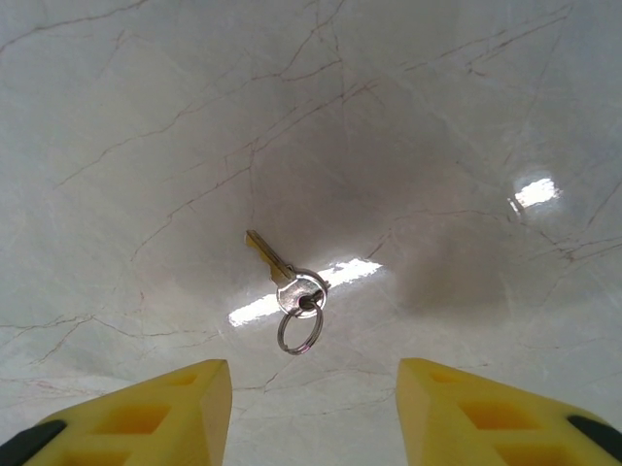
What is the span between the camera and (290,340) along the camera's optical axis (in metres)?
0.118

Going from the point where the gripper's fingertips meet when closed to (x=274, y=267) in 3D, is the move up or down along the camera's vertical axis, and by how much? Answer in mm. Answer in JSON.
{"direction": "up", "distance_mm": 26}

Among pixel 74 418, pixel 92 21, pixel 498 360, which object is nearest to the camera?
pixel 74 418

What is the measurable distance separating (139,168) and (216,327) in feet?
0.175

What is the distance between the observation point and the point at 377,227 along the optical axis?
0.097 m

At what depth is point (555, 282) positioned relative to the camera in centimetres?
9.5

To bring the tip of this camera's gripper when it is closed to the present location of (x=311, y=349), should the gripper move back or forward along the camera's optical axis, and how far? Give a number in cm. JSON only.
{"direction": "forward", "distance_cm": 2.5}

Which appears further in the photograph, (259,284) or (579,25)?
(259,284)

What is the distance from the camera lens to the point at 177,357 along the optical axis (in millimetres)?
130

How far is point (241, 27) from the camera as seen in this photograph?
82 mm

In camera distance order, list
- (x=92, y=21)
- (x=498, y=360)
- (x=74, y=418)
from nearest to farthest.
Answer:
1. (x=74, y=418)
2. (x=92, y=21)
3. (x=498, y=360)

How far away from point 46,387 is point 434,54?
0.177 m

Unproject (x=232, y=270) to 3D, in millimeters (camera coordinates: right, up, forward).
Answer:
(-21, -10, 110)

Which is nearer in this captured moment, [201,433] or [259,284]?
[201,433]

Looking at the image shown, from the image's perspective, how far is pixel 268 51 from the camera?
8.3 centimetres

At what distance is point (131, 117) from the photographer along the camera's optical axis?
0.313 feet

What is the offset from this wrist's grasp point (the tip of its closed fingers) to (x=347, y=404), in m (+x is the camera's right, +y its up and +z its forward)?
(0.012, -0.021, 0.032)

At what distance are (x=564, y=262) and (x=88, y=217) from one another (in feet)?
0.421

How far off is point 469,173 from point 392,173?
17 mm

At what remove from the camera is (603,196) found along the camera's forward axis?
0.084 metres

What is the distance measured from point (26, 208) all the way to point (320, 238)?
8.9cm

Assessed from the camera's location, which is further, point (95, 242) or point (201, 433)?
point (95, 242)

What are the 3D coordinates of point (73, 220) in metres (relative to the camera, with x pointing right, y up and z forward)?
(-0.069, 0.004, 0.112)

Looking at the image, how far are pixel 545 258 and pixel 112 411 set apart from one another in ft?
0.329

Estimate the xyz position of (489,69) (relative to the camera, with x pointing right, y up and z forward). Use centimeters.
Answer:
(3.7, 3.4, 7.8)

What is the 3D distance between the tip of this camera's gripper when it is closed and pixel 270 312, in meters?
0.027

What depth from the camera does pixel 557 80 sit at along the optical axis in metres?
0.076
